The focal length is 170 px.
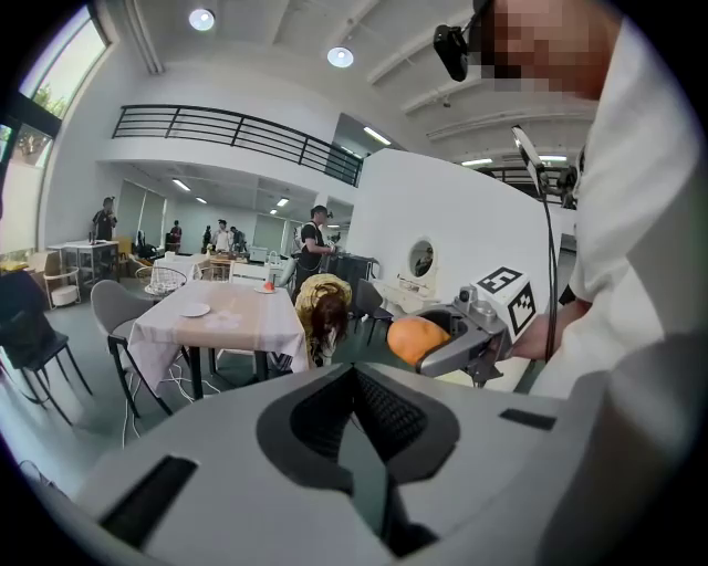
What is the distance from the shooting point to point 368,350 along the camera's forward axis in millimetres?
2028

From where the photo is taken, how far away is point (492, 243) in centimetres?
168.4

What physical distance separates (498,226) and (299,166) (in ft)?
12.385

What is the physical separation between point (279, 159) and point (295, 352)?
150.60 inches

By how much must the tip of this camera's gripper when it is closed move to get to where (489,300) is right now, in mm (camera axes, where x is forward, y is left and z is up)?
(62, -158, 31)

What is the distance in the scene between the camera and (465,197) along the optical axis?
1933 millimetres

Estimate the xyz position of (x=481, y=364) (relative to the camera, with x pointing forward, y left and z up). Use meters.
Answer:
(0.167, -0.161, -0.104)

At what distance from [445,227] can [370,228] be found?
1.644 metres

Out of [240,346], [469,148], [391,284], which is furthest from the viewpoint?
[469,148]

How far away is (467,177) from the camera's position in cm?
188.1

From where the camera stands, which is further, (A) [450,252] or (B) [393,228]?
(B) [393,228]

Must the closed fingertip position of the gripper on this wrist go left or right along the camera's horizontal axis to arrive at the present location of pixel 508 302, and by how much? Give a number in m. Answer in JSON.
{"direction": "right", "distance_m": 0.159}

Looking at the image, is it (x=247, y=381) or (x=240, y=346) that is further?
(x=247, y=381)

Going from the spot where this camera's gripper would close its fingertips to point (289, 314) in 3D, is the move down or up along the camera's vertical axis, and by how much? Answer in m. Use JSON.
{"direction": "down", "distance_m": 0.113}

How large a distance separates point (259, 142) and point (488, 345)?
14.453 feet

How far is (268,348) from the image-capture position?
604 mm

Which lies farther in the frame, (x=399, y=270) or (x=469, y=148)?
(x=469, y=148)

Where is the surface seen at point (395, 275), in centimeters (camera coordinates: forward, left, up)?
(283.1, -71.8, 10.8)

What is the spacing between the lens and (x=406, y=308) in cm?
238.0

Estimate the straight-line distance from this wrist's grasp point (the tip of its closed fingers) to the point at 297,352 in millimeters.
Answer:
648

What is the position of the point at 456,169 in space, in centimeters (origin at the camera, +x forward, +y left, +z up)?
(199.8, -153.7, 169.2)

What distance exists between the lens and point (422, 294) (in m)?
2.350

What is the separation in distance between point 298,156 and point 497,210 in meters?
3.888

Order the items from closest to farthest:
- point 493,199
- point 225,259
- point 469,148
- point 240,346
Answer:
1. point 240,346
2. point 493,199
3. point 225,259
4. point 469,148

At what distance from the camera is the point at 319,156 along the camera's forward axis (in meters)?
3.298

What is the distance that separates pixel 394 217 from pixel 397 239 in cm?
45.2

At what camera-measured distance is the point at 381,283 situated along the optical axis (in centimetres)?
281.0
